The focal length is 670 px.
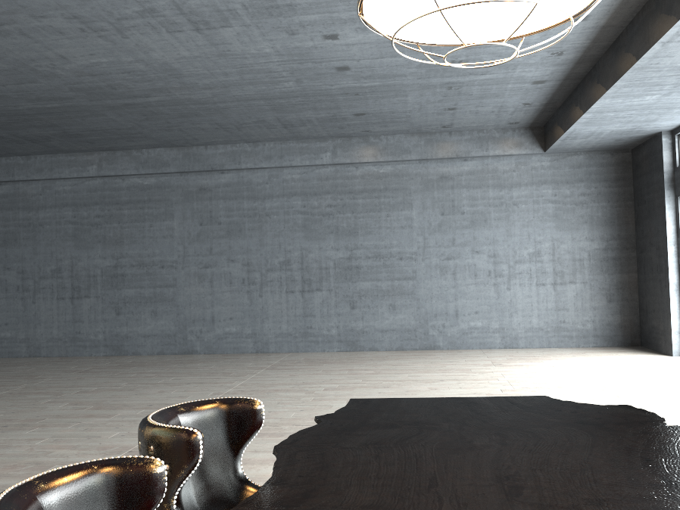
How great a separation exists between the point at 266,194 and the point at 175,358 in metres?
3.80

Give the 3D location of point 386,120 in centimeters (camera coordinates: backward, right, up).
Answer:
(-1224, 85, 245)

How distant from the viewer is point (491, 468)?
194cm

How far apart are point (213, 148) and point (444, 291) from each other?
18.2ft

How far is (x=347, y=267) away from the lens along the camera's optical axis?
44.8ft

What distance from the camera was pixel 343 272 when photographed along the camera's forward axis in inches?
538

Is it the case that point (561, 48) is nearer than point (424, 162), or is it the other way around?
point (561, 48)

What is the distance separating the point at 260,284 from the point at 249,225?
1264 millimetres

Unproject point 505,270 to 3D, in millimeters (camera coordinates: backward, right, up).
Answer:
(-13289, 3268, -307)

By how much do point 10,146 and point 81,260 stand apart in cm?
270

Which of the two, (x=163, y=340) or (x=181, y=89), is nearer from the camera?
(x=181, y=89)

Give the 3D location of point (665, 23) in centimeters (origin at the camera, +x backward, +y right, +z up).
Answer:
(-668, 323, 230)

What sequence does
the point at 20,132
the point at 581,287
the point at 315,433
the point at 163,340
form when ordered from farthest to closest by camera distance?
the point at 163,340
the point at 581,287
the point at 20,132
the point at 315,433

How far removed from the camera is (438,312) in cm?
1342

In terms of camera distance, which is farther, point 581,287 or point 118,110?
point 581,287

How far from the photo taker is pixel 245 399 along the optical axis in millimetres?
2225

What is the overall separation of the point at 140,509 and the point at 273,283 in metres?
12.4

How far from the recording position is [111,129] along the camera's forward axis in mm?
12240

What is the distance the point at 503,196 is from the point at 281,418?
7793 millimetres

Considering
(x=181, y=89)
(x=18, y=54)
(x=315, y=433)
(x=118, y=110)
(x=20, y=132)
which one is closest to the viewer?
(x=315, y=433)

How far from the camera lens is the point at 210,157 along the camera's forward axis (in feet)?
45.6

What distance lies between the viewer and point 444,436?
7.67 ft

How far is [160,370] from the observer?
11.6 m
